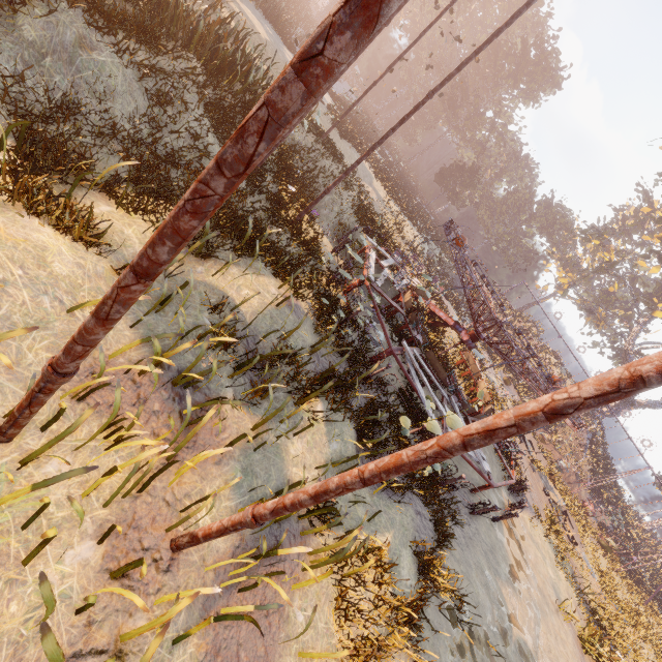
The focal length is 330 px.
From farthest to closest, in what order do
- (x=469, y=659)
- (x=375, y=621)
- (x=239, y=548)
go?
(x=469, y=659), (x=375, y=621), (x=239, y=548)

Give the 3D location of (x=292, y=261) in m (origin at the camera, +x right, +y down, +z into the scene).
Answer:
(-1.20, -2.17, 10.27)

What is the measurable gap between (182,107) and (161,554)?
383 inches

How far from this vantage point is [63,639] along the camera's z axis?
270 cm

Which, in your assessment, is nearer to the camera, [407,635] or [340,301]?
[407,635]

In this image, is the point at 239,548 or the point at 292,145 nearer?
the point at 239,548

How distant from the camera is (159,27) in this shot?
841cm

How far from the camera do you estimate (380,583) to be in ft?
19.9

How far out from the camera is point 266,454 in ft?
19.4

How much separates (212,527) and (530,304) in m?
72.3

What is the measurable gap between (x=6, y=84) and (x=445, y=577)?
524 inches

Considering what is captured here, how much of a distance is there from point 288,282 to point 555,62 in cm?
6578

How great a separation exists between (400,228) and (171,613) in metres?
24.9

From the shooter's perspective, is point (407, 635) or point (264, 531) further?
point (407, 635)

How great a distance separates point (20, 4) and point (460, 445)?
9.79 m

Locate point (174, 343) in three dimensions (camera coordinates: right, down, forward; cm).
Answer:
(-242, 20, 512)

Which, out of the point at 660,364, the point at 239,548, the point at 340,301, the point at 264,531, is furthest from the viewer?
the point at 340,301

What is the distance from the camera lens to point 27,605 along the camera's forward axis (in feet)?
8.70

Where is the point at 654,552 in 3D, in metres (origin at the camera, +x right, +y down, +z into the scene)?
(44.77, 30.73, 45.84)

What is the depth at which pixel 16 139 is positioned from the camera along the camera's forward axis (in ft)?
18.0

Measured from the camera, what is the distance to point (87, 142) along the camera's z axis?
6316mm

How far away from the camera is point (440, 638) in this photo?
6.83 metres

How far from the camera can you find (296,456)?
247 inches
